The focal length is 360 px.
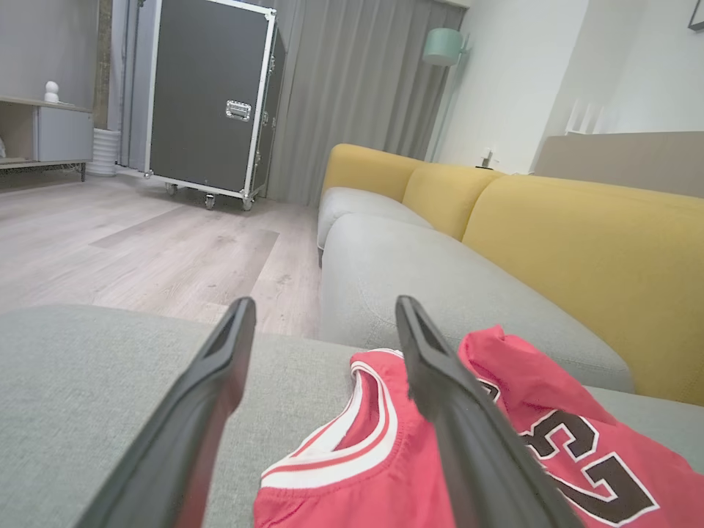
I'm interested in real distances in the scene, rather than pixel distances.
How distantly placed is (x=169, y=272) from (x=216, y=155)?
1277mm

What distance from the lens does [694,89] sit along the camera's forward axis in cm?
138.9

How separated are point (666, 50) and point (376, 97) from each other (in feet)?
7.29

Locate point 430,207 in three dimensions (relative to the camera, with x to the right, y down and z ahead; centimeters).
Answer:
(44.6, -32.1, 213.0)

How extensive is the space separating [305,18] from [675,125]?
2.85 metres

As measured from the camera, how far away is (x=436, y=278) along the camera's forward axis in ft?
2.73

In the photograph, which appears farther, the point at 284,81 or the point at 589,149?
the point at 284,81

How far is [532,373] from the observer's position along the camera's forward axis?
0.32 m

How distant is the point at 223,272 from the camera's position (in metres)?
1.48

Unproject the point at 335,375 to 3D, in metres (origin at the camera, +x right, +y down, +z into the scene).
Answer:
(-0.016, 0.110, 0.348)

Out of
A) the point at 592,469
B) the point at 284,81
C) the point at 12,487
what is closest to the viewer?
the point at 12,487

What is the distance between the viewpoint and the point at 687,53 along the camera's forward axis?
1447 millimetres

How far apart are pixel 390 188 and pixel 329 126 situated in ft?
3.53

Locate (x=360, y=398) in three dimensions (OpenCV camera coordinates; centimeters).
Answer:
(0.7, 11.3, 29.8)

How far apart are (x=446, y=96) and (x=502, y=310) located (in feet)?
10.21

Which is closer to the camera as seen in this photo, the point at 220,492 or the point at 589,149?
the point at 220,492

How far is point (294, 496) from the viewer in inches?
7.76

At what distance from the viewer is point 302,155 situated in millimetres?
3450

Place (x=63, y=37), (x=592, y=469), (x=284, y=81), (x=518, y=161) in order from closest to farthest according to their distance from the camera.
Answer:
(x=592, y=469)
(x=518, y=161)
(x=63, y=37)
(x=284, y=81)

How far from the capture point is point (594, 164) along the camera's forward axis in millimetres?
1464

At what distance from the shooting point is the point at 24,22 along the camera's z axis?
1.96 meters

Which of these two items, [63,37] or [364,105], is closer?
[63,37]

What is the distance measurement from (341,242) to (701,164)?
105.1 cm
